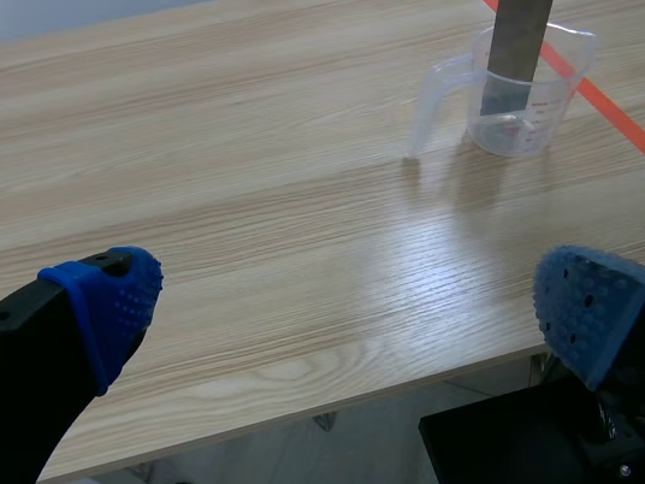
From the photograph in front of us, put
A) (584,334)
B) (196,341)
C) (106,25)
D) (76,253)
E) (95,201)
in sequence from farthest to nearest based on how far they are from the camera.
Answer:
(106,25)
(95,201)
(76,253)
(196,341)
(584,334)

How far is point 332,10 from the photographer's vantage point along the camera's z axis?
617 millimetres

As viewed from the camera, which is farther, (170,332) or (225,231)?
(225,231)

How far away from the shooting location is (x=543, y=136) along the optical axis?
409 mm

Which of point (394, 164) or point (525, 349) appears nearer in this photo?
point (525, 349)

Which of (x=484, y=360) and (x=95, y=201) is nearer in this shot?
(x=484, y=360)

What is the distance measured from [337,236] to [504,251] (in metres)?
0.13

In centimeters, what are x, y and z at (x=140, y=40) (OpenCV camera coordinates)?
(-23.4, -25.9, 60.1)

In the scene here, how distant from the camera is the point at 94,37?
2.013ft

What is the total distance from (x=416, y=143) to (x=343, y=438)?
2.545ft

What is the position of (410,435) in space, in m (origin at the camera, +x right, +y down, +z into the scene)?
(0.189, 0.414, 1.008)

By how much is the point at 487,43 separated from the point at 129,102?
1.222 feet

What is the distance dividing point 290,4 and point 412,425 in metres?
0.85

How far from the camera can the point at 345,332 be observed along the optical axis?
332mm

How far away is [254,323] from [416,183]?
187 mm

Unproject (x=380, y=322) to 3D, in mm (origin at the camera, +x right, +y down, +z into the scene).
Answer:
(41, 57, 335)

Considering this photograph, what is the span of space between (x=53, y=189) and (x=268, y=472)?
774 mm

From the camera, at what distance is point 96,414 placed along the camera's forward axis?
0.995 ft

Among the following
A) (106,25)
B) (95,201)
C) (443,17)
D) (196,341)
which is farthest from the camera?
(106,25)

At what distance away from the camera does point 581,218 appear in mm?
381

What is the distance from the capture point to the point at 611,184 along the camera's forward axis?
0.40 meters

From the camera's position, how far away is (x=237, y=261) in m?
0.38

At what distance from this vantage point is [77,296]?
84 mm
